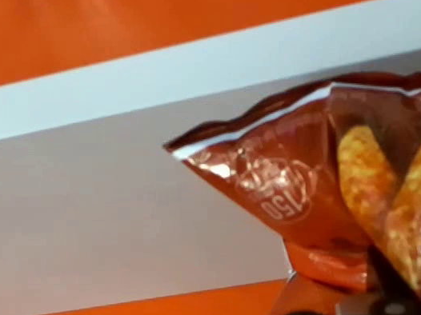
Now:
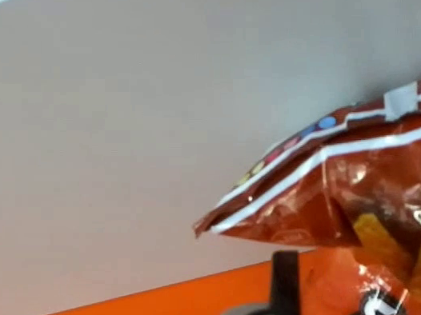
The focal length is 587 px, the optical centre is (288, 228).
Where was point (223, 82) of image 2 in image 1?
hidden
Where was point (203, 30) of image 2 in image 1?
hidden
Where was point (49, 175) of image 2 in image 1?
[187, 202]
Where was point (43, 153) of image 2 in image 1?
[191, 187]
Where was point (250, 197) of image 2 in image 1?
moved
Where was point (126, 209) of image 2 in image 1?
[233, 229]
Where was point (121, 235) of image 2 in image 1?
[217, 247]
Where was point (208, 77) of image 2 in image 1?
hidden
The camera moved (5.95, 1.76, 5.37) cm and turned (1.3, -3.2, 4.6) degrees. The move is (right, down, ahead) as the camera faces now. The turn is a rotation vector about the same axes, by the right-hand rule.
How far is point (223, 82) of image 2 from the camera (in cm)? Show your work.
Match in image 1: hidden, so can't triangulate
Estimated depth ~ 19.1 cm
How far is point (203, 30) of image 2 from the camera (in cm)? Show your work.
Match in image 1: hidden, so can't triangulate
Estimated depth ~ 17.0 cm
